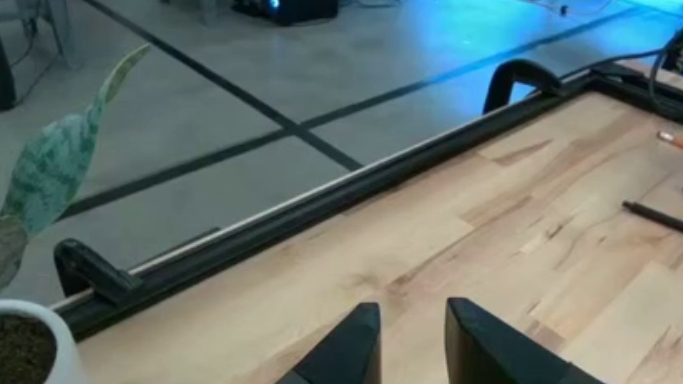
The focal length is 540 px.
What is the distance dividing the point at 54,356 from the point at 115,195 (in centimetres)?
177.8

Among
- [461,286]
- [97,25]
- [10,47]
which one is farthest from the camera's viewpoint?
[97,25]

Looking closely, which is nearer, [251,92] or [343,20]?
[251,92]

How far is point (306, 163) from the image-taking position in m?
2.176

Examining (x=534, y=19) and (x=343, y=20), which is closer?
(x=343, y=20)

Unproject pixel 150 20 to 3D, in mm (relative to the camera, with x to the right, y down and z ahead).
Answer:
(-1193, -1066, 3487)

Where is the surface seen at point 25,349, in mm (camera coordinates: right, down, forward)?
(-164, 82, 278)

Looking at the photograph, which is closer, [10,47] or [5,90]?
[5,90]

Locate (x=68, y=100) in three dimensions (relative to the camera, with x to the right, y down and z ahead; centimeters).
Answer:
(-124.5, -41.4, 253.4)

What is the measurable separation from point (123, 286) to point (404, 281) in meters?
0.211

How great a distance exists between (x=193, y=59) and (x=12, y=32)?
1032 mm

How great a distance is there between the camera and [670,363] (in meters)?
0.375

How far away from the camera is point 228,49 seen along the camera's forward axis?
3.166m

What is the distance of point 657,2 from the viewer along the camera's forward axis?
4559 mm

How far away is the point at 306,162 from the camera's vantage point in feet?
7.140

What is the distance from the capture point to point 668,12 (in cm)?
442.6

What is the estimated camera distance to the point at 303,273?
0.435 metres

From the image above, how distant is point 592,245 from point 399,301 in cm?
20.3

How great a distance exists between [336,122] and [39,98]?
136.6 centimetres

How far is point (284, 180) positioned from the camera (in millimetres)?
2063

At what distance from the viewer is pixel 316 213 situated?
1.618 feet

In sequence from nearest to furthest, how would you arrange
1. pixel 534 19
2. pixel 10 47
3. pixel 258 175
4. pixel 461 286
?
pixel 461 286, pixel 258 175, pixel 10 47, pixel 534 19

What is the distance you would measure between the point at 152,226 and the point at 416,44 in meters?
2.221
